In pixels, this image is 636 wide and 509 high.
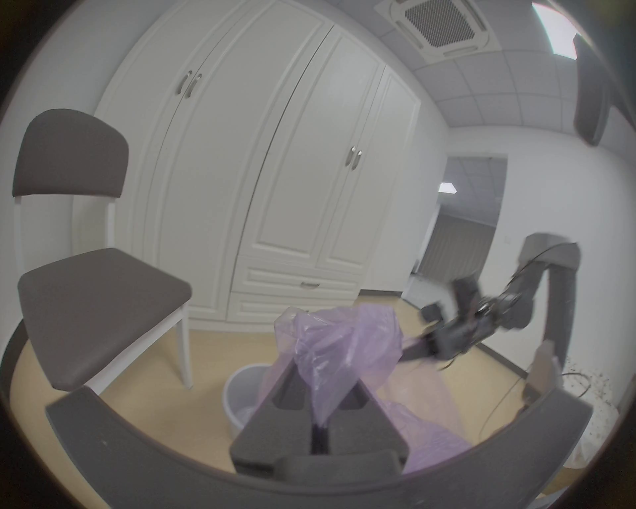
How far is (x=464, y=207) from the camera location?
4391mm

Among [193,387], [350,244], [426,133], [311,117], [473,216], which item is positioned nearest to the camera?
[193,387]

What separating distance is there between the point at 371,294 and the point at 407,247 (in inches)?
32.07

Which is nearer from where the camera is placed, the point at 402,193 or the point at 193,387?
the point at 193,387

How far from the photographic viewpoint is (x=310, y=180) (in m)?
0.735

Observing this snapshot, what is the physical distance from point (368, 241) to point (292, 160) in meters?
0.633

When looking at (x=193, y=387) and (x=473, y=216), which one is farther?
(x=473, y=216)

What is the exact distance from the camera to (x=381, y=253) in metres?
1.939

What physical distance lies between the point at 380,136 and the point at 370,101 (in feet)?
0.679

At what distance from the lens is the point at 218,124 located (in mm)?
486

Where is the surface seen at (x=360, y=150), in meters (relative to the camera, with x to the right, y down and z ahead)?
(0.224, -0.540, 0.792)

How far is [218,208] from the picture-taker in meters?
0.599

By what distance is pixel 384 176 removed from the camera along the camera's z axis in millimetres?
918

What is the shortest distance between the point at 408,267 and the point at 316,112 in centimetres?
233.7

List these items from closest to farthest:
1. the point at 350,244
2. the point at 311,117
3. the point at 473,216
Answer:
the point at 311,117, the point at 350,244, the point at 473,216

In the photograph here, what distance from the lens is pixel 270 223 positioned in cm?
71.9

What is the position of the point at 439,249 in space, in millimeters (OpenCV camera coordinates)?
(4790, -242, 5876)

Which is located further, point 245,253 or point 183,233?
point 245,253

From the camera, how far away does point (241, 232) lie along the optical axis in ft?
2.213

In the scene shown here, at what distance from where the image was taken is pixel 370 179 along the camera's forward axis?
88.0cm

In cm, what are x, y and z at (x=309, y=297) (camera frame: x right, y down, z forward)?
(-4.7, 24.0, 95.0)

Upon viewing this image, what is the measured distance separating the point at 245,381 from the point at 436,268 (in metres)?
7.309

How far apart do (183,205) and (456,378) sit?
191.9 centimetres
